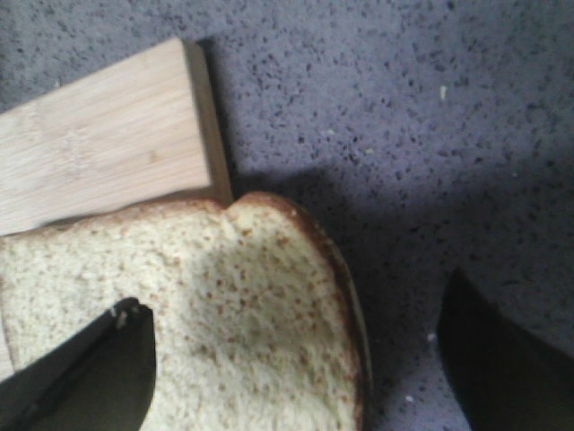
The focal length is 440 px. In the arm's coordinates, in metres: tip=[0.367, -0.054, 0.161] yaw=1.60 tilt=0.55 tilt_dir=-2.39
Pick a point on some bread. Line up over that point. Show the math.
Bread: at (246, 285)
Spot straight below the gripper: (314, 315)
Error right in the image ≈ -0.023 m
Error up in the image ≈ 0.008 m
Image right, in the arm's axes = (cos(yaw), sin(yaw)) = (cos(1.60), sin(1.60)) = (-0.029, 1.000)
Image up, in the arm's axes = (-sin(yaw), cos(yaw)) = (-1.000, -0.029)
Move = error right * image right + error up * image up = -0.023 * (-0.029, 1.000) + 0.008 * (-1.000, -0.029) = (-0.007, -0.023) m
Target = tip + move = (0.367, -0.054) + (-0.007, -0.023) = (0.360, -0.077) m
Length of the move = sqrt((-0.007)^2 + (-0.023)^2) = 0.024 m
Lined up already (within 0.02 m)? 0.024 >= 0.02, so no
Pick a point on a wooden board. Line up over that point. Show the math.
Wooden board: at (126, 135)
Spot straight below the gripper: (314, 315)
Error right in the image ≈ -0.083 m
Error up in the image ≈ 0.063 m
Image right, in the arm's axes = (cos(yaw), sin(yaw)) = (cos(1.60), sin(1.60)) = (-0.029, 1.000)
Image up, in the arm's axes = (-sin(yaw), cos(yaw)) = (-1.000, -0.029)
Move = error right * image right + error up * image up = -0.083 * (-0.029, 1.000) + 0.063 * (-1.000, -0.029) = (-0.061, -0.085) m
Target = tip + move = (0.367, -0.054) + (-0.061, -0.085) = (0.306, -0.139) m
Length of the move = sqrt((-0.061)^2 + (-0.085)^2) = 0.105 m
Lined up already (within 0.02 m)? 0.105 >= 0.02, so no
